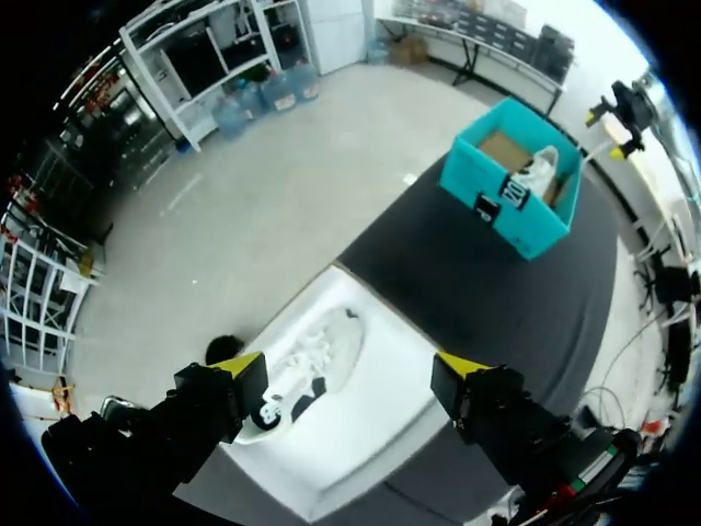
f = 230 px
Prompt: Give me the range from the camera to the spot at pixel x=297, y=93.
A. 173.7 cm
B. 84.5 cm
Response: A.

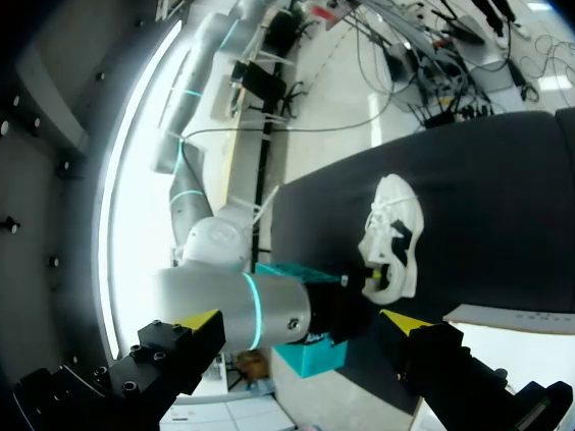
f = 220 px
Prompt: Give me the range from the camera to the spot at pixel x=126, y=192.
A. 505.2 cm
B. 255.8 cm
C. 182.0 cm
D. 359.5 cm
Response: B.

